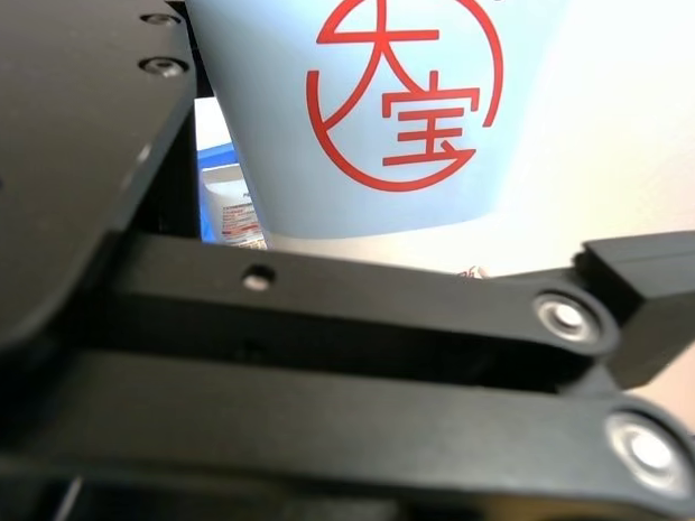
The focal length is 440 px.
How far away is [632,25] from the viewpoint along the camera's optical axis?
0.342m

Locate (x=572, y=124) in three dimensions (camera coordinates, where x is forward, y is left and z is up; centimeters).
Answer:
(39.8, -20.5, 12.4)

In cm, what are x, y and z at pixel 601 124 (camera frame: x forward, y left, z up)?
(38.0, -22.2, 11.9)

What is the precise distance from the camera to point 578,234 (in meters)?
0.428

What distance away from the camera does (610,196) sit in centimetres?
39.3

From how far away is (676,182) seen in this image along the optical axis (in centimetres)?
35.3

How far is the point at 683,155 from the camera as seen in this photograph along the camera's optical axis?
13.55 inches

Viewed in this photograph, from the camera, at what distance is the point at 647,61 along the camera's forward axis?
0.342 metres

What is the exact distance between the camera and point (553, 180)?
0.428 m

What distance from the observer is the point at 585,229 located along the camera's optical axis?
421mm

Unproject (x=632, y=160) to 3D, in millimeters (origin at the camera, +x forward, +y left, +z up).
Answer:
(372, -244, 85)

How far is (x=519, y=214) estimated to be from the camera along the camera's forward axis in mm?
469
